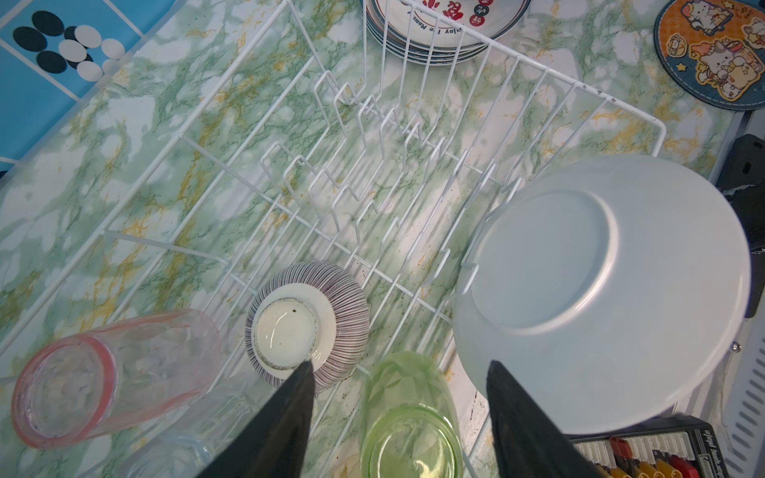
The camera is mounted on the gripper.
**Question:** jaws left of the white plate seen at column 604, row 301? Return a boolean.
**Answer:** True

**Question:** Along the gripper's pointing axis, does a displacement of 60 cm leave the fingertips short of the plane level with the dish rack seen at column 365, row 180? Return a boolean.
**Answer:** False

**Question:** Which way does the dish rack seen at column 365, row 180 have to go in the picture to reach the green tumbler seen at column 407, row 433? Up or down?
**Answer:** down

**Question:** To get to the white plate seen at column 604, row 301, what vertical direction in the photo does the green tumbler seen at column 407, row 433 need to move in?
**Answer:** up

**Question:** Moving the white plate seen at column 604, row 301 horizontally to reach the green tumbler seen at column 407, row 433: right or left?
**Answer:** left

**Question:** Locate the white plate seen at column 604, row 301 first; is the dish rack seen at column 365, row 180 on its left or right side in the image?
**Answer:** left

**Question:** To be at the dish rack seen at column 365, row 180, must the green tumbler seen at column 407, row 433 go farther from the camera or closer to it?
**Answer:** farther

